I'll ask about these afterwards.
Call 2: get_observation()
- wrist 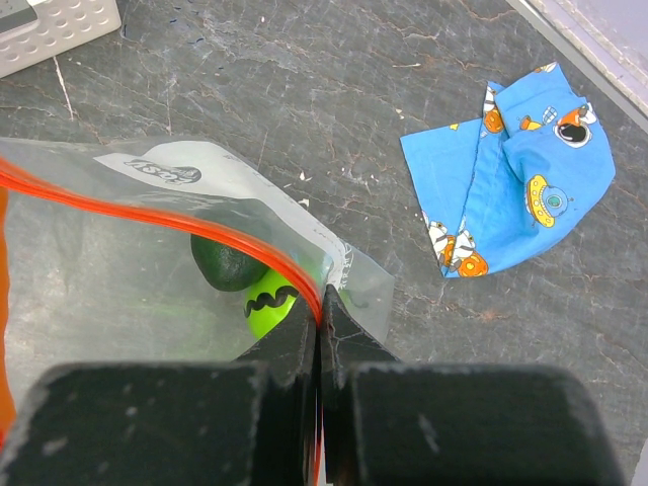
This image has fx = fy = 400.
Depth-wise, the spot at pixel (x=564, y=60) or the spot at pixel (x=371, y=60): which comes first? spot at pixel (x=371, y=60)
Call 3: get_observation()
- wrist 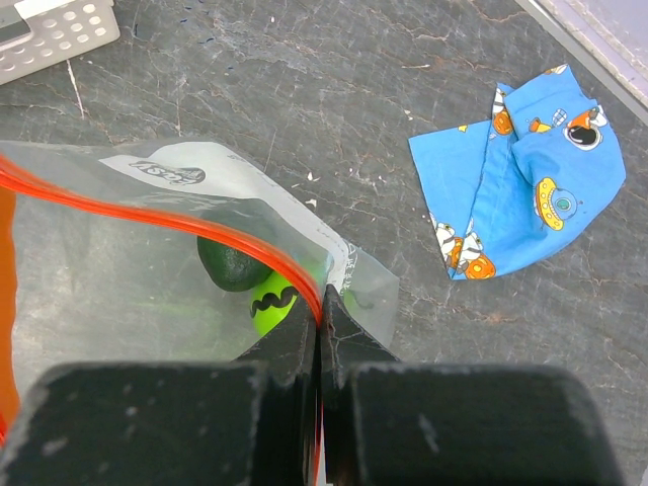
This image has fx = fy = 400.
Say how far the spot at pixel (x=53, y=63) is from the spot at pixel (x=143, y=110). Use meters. 0.076
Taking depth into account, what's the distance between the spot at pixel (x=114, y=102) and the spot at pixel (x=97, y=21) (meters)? 0.063
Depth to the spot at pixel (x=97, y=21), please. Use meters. 0.297
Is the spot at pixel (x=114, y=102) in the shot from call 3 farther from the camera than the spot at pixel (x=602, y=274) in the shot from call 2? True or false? false
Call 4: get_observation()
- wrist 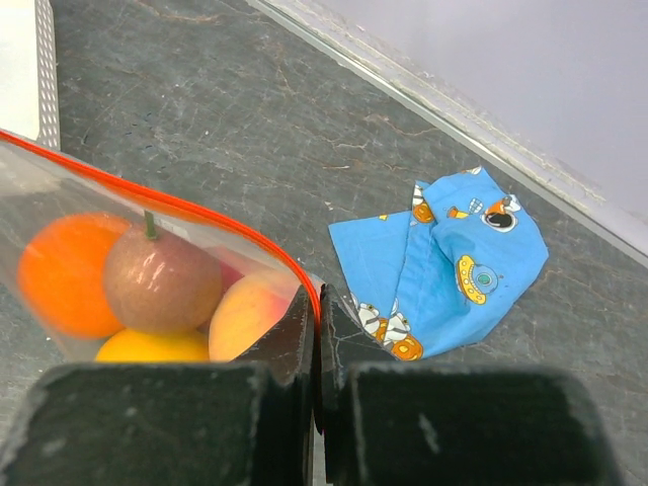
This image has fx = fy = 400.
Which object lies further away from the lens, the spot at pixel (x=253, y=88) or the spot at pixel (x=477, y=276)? spot at pixel (x=253, y=88)
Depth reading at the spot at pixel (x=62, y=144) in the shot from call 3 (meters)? 0.325
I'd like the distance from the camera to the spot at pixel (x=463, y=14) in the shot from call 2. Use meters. 0.446
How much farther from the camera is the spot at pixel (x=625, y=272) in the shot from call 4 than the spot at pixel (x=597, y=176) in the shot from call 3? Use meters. 0.097
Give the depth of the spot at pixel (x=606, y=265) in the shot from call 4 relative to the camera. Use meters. 0.505
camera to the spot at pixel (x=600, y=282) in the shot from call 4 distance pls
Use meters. 0.489
